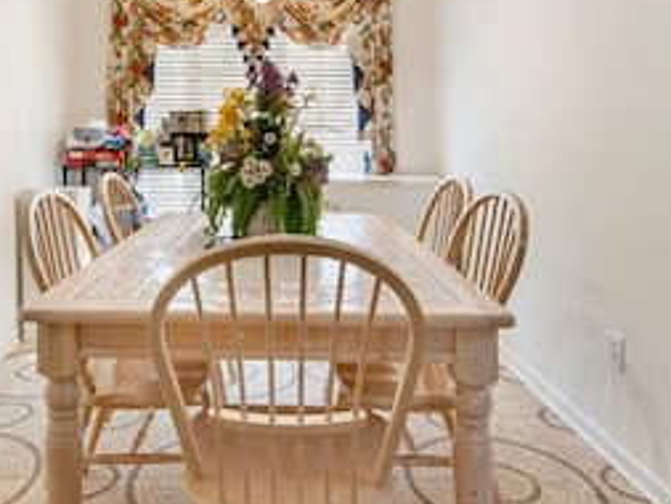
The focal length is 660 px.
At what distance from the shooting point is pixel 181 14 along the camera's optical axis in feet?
13.5

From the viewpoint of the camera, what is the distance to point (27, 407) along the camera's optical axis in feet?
8.52

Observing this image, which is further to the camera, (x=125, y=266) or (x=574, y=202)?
(x=574, y=202)

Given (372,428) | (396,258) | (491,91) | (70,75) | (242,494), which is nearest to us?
(242,494)

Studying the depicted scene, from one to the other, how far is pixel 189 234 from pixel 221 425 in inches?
43.1

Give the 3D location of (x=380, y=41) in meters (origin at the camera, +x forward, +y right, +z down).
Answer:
(4.38, 0.28, -1.44)

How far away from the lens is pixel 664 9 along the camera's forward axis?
1.96 m

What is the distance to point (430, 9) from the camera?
14.6 feet

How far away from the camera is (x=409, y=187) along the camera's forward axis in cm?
429

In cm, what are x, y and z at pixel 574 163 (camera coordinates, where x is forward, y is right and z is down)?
(258, 85, -35)

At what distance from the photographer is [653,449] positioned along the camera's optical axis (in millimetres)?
2206

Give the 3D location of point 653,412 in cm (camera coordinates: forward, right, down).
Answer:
(220, 90, 44)

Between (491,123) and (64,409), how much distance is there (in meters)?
2.66

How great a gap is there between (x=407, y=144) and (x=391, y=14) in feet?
2.91

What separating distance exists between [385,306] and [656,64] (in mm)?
1204

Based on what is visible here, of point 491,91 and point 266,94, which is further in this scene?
point 491,91

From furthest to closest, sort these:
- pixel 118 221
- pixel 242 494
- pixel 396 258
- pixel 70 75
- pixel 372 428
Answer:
pixel 70 75
pixel 118 221
pixel 396 258
pixel 372 428
pixel 242 494

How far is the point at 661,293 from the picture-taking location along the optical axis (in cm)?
211

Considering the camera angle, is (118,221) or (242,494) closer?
(242,494)

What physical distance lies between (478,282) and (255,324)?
0.89 meters

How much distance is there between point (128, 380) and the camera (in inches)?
70.6

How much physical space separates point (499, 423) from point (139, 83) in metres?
2.93

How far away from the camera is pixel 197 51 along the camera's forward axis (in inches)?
169
